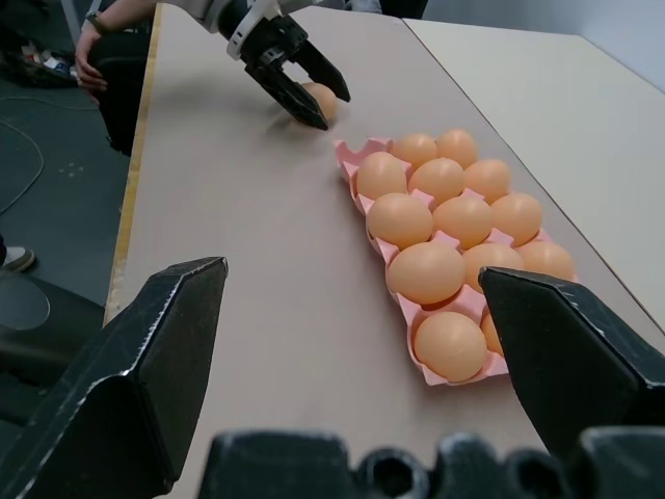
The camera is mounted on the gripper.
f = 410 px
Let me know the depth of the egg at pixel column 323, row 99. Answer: 40.8 cm.
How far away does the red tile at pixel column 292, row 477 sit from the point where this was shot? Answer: I can't tell, because I don't see any red tile.
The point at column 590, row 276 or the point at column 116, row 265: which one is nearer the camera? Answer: The point at column 116, row 265.
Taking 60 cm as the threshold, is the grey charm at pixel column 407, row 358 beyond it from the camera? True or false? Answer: I don't see any grey charm in this image.
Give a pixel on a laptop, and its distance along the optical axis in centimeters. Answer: I'd need a view that shows the laptop, and this one doesn't.
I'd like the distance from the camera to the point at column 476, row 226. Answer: 29.3 cm.
